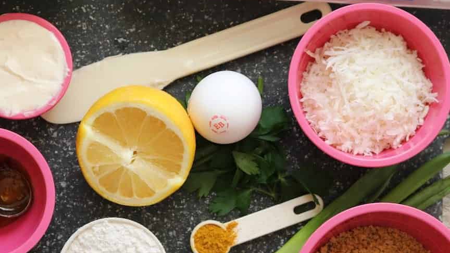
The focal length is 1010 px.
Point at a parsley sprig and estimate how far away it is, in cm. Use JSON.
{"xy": [252, 168], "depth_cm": 62.9}
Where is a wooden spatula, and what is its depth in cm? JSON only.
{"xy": [179, 60], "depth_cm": 64.6}
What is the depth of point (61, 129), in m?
0.65
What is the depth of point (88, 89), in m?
0.64
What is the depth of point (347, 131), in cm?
61.0
